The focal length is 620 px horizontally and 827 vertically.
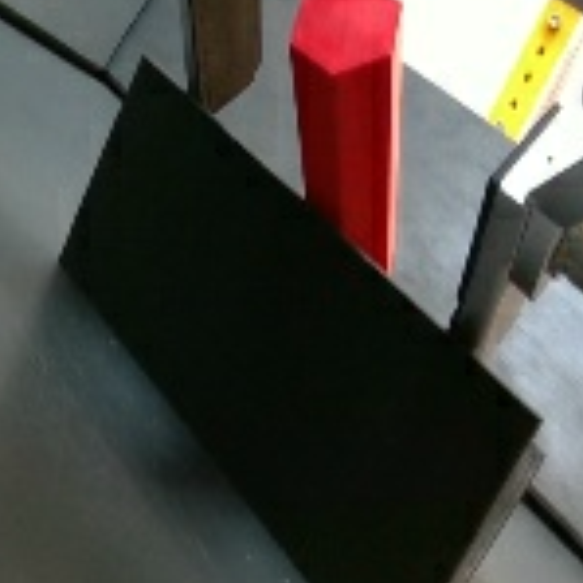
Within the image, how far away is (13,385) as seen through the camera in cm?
11.3

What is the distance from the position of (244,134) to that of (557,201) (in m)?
0.381

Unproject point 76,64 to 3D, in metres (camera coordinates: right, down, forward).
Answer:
(-0.165, -0.131, 0.474)

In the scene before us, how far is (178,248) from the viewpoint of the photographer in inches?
5.92

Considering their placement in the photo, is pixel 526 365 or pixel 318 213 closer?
pixel 318 213

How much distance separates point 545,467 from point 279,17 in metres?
0.367

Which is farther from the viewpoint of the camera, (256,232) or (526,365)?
(526,365)

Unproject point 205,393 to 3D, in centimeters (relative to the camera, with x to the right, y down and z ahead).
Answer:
(-2.0, 1.8, 14.3)

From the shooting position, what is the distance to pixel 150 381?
0.491ft

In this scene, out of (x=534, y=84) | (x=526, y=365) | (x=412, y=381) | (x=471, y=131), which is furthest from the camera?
(x=534, y=84)

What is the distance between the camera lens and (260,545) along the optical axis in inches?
4.90

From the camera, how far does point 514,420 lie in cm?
11.0

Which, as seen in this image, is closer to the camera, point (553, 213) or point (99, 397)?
point (553, 213)

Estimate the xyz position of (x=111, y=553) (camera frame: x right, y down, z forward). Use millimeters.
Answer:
(-28, 31, 95)

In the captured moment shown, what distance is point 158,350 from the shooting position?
0.151m

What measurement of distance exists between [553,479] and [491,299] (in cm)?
24.8

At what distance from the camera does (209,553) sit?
112 millimetres

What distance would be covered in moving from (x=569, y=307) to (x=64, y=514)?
0.364 meters

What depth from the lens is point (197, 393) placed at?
0.473 feet

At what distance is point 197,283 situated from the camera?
14.7cm

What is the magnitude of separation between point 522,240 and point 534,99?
46.6cm

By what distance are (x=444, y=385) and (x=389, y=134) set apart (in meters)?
0.039

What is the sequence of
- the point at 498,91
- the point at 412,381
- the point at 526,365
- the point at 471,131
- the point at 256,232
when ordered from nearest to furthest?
the point at 412,381
the point at 256,232
the point at 526,365
the point at 471,131
the point at 498,91
